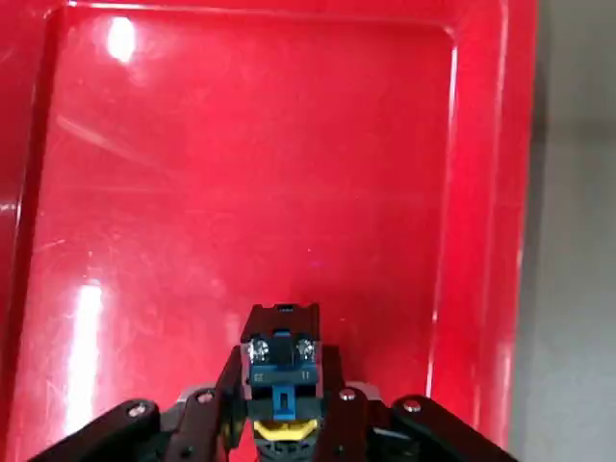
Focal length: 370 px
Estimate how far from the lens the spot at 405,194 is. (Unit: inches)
Approximately 7.2 in.
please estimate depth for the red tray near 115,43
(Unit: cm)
The depth is 19.4 cm.
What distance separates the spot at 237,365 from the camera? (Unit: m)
It's 0.133 m away.
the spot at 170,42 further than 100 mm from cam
Yes
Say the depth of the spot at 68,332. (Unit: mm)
Roughly 189 mm.
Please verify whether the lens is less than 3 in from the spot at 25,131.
No
